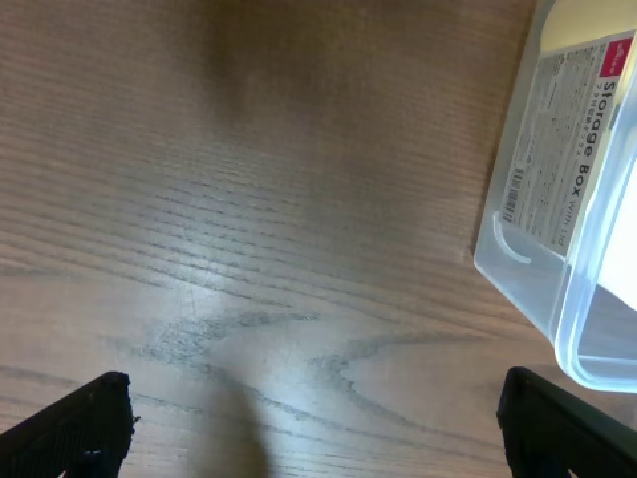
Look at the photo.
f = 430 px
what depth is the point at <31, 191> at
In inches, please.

8.3 inches

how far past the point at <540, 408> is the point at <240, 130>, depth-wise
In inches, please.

5.4 inches

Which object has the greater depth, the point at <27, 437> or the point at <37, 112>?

the point at <37, 112>

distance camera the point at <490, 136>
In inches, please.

9.2 inches

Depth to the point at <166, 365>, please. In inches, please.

9.8 inches

